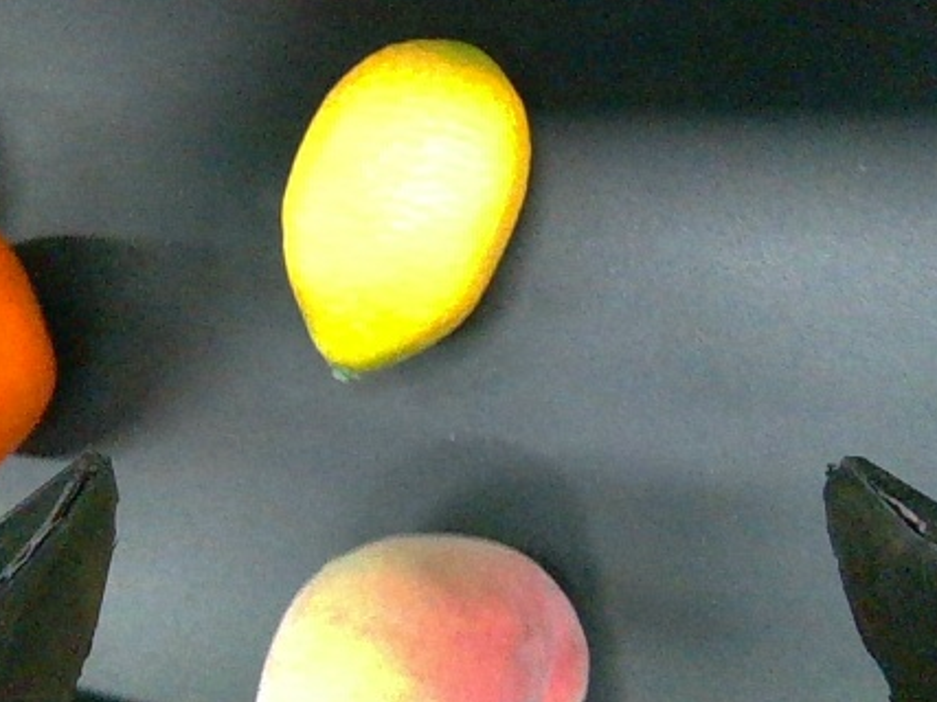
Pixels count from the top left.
Q1. Along the gripper's forward direction, how far do the fingertips have left to the lemon near (409, 172)? Measure in inches.
A1. 4

Q2. Is the closest approach of the TCP's axis to the lemon near (409, 172) within 0.7 inches?
A2. yes

